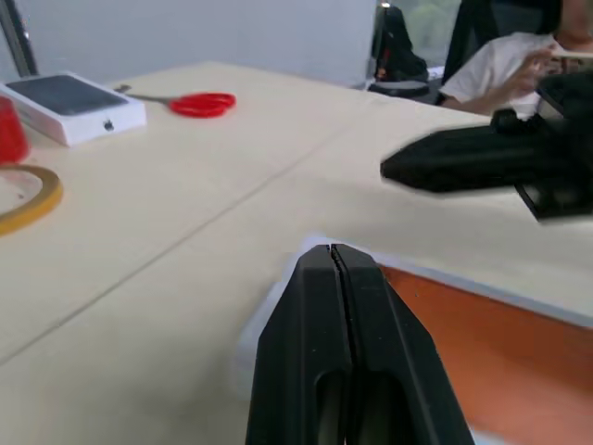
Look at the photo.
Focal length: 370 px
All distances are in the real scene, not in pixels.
[request] Straight-line distance, the point at 214,254 to the point at 24,108? Roughly is fine.
[reply] Around 33 cm, point to point.
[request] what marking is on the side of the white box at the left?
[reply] a dark apple logo
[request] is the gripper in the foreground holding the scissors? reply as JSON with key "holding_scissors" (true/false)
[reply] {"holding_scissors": false}
[request] Does the seated person at 505,56 lie farther from the camera than the point at 104,95? Answer yes or no.
[reply] Yes
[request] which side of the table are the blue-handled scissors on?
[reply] far left side, but the handles are red
[request] What's the spatial distance between the seated person at 505,56 and the point at 554,56? Roughly is fine.
[reply] ~10 cm
